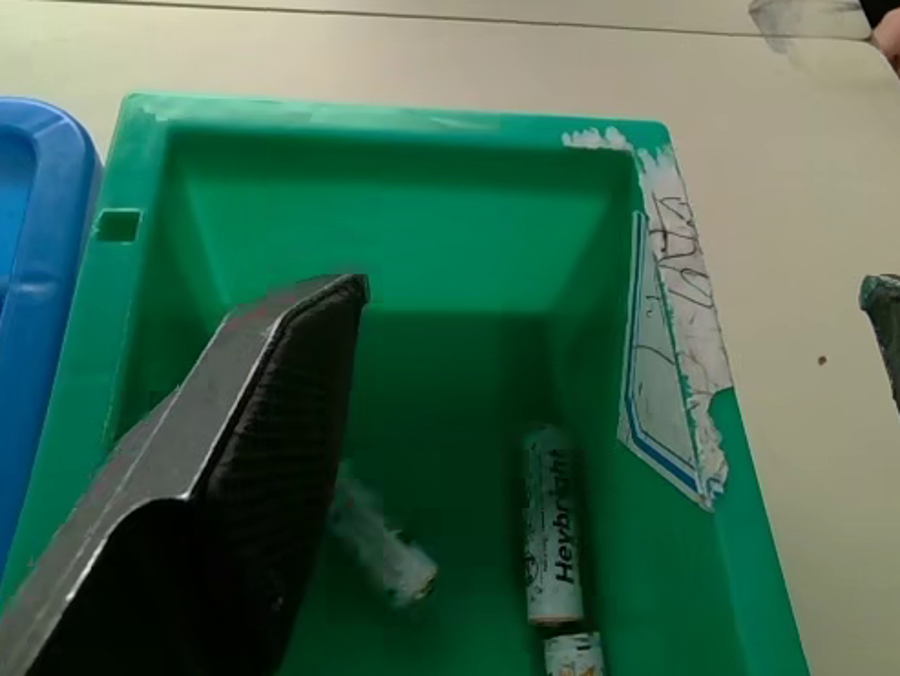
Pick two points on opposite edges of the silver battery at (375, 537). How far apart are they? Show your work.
Physical span ≈ 1.1 cm
Edge pixels: (354, 556), (391, 523)
Span in the image = √((391 - 354)² + (556 - 523)²) = 50 px
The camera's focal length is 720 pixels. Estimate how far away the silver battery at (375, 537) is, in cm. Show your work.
Depth = focal length · physical span / span in the image = 720 · 1.1 / 50 = 15.8 cm
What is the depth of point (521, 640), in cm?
17.8
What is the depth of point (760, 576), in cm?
12.3
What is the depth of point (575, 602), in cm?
17.4
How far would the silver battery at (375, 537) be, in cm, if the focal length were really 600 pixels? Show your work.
Depth = focal length · physical span / span in the image = 600 · 1.1 / 50 = 13.2 cm
